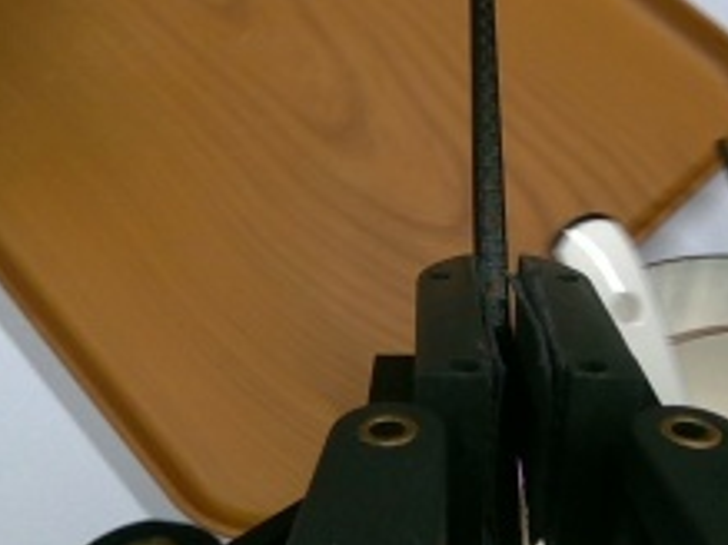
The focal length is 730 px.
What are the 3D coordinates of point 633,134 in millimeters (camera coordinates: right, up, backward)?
(102, 52, -265)

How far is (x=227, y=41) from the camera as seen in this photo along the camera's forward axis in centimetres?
27.7

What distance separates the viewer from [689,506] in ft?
0.188

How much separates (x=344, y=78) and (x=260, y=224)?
0.068 meters

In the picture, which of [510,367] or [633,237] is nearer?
[510,367]

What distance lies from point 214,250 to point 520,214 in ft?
0.340

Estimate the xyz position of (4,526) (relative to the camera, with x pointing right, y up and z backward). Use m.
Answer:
(-0.097, -0.069, -0.204)

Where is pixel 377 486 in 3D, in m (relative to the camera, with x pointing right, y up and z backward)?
(0.001, -0.019, -0.063)

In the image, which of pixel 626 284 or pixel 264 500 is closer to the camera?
pixel 626 284

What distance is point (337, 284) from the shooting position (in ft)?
0.772

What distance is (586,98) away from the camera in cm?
27.2

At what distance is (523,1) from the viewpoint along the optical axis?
0.960ft

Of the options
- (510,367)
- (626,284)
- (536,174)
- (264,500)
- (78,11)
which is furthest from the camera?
(78,11)

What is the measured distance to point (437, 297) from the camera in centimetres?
9.0

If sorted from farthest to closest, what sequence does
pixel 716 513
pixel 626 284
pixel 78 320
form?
pixel 78 320
pixel 626 284
pixel 716 513

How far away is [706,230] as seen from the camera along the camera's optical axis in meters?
0.251

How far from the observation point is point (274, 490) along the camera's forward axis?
207 millimetres

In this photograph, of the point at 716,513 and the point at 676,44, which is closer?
the point at 716,513

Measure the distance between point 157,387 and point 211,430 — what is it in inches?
0.82

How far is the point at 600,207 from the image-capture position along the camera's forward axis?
250 mm

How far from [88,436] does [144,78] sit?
129mm

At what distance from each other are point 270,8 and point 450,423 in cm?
24.6

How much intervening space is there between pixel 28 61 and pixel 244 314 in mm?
126
